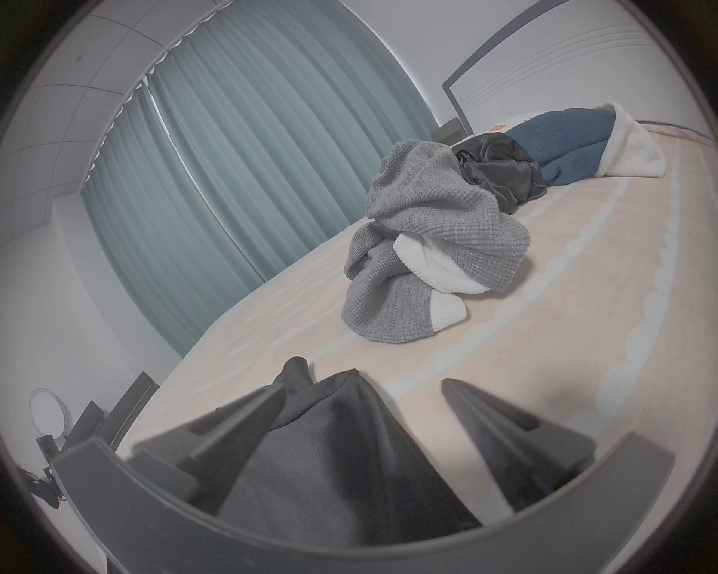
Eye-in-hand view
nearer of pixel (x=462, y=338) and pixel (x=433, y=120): pixel (x=462, y=338)
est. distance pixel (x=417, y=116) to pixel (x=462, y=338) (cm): 168.7
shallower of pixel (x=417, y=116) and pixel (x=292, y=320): pixel (x=292, y=320)
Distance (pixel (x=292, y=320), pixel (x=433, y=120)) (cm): 167.6
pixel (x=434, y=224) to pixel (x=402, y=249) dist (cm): 4.7
